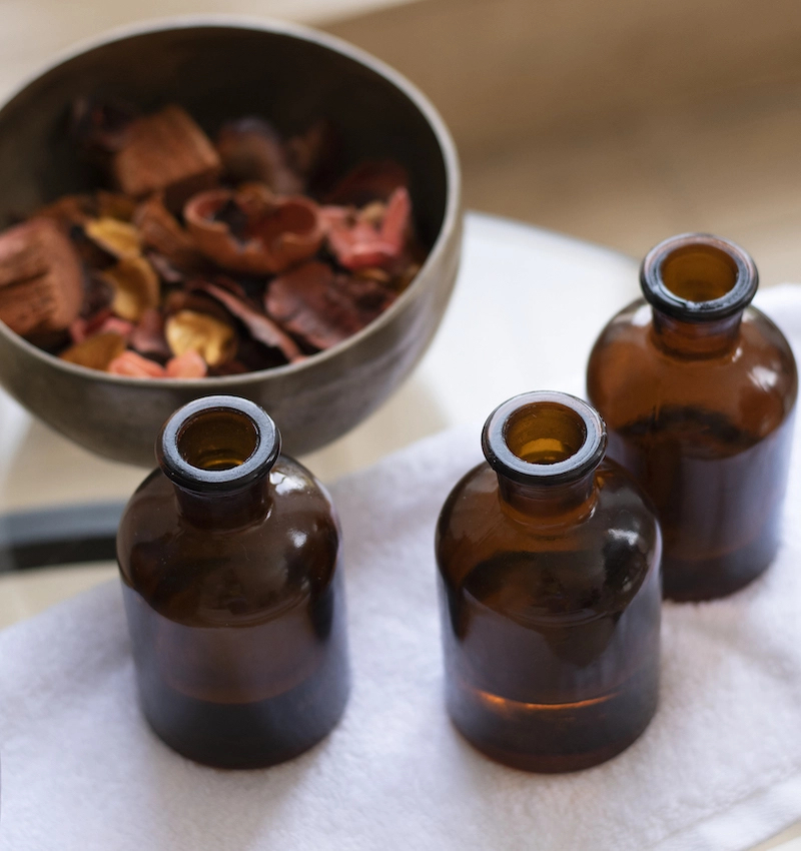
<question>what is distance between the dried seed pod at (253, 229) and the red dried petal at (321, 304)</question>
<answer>~4.0 cm</answer>
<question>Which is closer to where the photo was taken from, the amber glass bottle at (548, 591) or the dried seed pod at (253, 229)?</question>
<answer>The amber glass bottle is closer to the camera.</answer>
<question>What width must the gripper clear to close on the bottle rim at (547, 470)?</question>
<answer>Around 3.0 cm across.</answer>
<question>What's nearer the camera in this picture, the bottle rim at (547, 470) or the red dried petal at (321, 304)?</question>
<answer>That's the bottle rim.</answer>
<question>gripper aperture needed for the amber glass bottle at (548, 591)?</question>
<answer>Around 5.5 cm, I'd say.</answer>
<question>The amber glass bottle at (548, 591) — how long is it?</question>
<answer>9.6 cm.</answer>
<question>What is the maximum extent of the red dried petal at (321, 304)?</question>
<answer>around 3.5 cm</answer>
